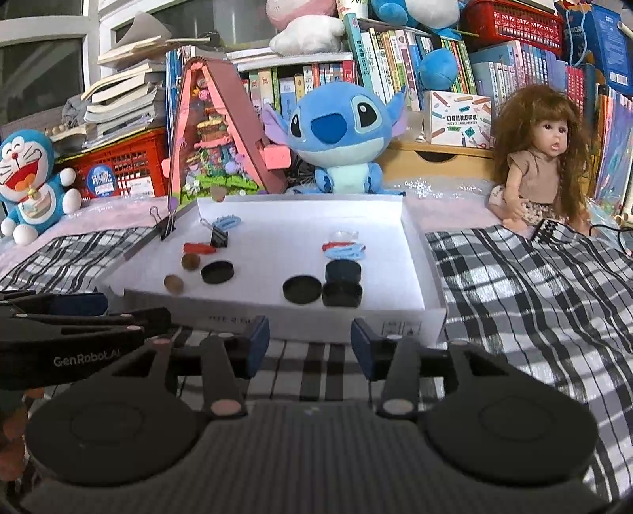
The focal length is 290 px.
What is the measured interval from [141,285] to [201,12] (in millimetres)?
798

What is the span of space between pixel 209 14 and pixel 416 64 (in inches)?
23.77

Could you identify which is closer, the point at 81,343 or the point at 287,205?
the point at 81,343

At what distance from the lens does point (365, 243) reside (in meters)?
0.322

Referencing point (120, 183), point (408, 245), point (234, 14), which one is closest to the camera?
point (408, 245)

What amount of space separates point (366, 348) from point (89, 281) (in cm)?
32.8

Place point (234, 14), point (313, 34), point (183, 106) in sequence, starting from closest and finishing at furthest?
1. point (183, 106)
2. point (313, 34)
3. point (234, 14)

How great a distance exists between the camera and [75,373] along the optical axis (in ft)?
0.295

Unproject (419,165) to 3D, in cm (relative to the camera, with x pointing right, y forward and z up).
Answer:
(18.0, 46.1, 14.7)

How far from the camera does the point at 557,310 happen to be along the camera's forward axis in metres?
0.200

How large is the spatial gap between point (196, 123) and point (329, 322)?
361 mm

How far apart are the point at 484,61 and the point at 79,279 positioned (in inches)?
29.73

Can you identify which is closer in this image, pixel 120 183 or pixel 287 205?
pixel 287 205

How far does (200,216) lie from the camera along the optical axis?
40.5cm

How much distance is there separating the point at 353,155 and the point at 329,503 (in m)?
0.380

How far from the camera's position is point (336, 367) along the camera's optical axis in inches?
7.25

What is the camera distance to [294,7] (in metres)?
0.432

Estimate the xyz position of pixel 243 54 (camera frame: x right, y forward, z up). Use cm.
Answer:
(-16.9, 58.3, 47.7)

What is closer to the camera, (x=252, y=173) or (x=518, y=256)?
(x=518, y=256)

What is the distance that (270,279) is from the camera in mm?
273

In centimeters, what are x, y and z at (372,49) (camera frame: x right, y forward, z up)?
(10.7, 43.9, 37.0)

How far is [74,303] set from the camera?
5.82 inches

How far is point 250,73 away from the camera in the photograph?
453mm
